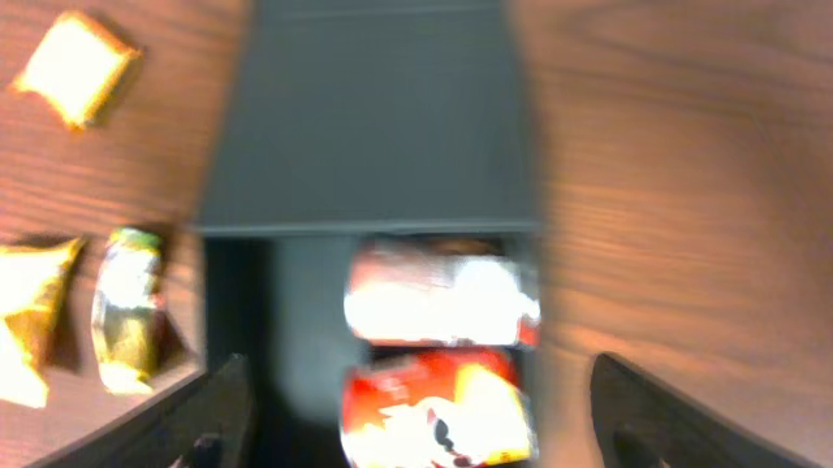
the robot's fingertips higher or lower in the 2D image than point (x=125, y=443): higher
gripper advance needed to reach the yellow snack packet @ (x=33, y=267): 19.7 centimeters
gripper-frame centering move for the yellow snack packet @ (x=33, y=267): left: 28.2 centimeters, then down: 8.1 centimeters
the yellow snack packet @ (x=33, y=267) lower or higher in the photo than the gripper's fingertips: higher
